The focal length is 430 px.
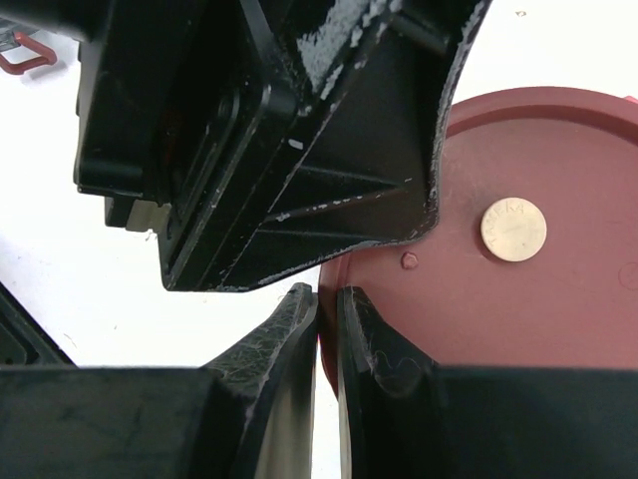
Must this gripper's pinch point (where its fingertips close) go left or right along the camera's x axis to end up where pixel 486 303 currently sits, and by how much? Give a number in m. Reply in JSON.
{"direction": "right", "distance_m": 0.055}

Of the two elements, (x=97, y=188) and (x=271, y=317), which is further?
(x=271, y=317)

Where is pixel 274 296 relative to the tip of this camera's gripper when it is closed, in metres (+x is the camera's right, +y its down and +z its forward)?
(-0.035, 0.024, 0.169)

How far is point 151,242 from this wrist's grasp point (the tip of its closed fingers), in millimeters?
225

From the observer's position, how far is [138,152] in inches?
3.05

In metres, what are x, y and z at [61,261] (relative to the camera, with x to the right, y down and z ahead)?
(-0.199, 0.017, 0.340)

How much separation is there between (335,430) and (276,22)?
29.7 centimetres

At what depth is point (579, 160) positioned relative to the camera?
0.143 m

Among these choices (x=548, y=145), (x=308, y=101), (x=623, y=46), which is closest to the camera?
(x=308, y=101)

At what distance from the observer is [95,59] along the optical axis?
0.219 feet

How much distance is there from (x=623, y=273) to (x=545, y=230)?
0.032m

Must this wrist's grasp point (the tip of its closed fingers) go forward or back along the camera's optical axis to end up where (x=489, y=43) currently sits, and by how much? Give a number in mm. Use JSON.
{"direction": "forward", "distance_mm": 162}

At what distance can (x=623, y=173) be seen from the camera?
14.1 cm

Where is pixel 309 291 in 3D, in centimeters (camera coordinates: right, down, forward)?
(-0.3, 1.6, 13.3)

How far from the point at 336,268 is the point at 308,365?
0.140ft

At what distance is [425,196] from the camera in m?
0.115

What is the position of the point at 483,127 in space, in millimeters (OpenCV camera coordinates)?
(57, -39, 147)

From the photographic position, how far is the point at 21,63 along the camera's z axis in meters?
0.337

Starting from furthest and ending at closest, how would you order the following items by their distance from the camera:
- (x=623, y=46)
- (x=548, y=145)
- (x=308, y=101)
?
(x=623, y=46), (x=548, y=145), (x=308, y=101)

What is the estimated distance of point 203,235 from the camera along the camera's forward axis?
77 millimetres

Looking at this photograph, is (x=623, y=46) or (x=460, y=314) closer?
(x=460, y=314)

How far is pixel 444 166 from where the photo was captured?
0.150 m

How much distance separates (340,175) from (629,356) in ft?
0.400

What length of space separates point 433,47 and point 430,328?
0.106m

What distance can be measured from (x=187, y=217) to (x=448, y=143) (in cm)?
10.3

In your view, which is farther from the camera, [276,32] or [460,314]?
[460,314]

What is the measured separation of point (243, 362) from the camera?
0.080 metres
